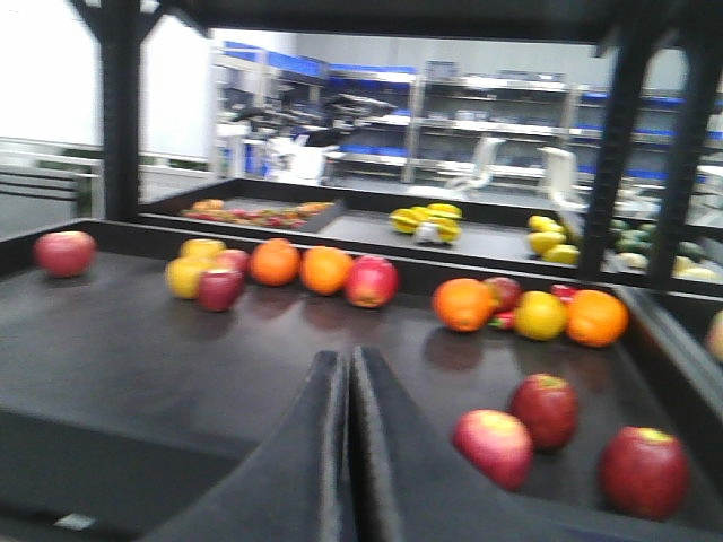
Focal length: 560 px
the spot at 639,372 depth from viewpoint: 84.7 centimetres
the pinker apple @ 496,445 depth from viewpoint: 52.8 centimetres
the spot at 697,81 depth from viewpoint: 96.9 centimetres
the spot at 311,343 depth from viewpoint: 85.9 centimetres
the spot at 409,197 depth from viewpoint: 188.2 centimetres
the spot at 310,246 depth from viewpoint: 116.1 centimetres
